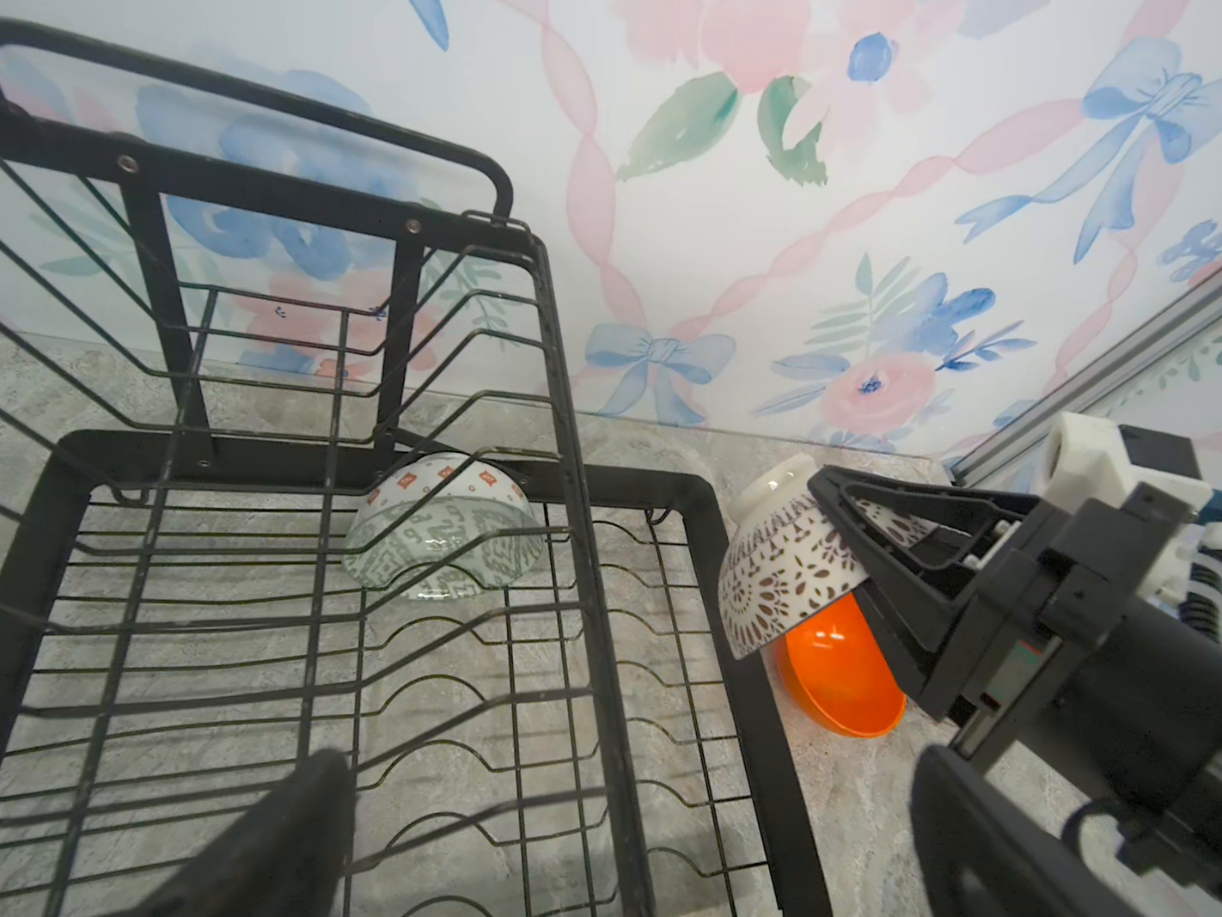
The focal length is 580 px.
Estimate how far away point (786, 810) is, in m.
0.363
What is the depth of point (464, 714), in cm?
34.4
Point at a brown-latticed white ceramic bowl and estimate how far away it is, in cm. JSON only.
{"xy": [792, 567], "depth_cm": 23.0}
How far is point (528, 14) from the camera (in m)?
0.314
